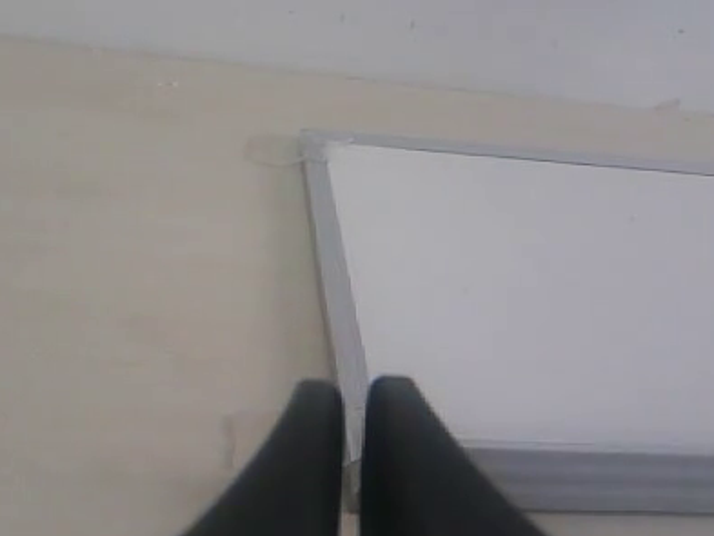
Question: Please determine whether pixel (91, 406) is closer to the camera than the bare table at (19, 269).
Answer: Yes.

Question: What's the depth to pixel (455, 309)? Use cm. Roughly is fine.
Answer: That's 46cm.

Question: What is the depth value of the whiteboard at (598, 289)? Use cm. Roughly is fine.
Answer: The camera is 50cm from the whiteboard at (598, 289).

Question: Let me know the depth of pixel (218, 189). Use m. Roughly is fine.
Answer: 0.53m from the camera.

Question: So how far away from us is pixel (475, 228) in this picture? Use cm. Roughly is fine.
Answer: It's about 53cm away.

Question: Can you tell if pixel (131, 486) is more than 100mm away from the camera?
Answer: Yes.

